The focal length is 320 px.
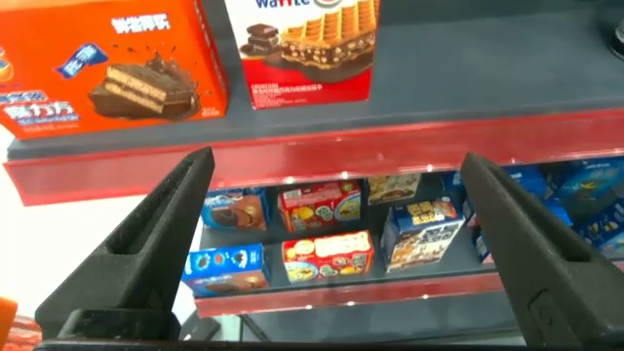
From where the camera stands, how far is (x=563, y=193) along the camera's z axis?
2.044 ft

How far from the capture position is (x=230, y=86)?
0.28m

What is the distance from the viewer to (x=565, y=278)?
74mm

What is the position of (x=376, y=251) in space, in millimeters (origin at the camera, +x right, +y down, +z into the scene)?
(113, 136, 598)

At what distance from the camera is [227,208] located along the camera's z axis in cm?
58.7

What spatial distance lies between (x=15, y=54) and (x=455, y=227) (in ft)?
1.69

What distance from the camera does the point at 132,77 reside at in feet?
0.72

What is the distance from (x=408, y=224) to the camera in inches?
18.34

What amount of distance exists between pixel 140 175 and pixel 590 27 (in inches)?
17.64

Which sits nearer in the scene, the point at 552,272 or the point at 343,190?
the point at 552,272

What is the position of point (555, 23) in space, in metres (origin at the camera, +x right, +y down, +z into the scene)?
(0.245, -0.158, 0.333)

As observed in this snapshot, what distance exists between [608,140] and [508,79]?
0.317ft

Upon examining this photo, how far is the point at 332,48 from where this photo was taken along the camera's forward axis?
0.22 metres

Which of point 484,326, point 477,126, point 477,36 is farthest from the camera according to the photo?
point 484,326

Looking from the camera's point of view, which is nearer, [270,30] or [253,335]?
[270,30]

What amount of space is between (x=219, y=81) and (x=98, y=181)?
129 mm

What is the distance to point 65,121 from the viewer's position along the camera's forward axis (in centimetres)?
24.7
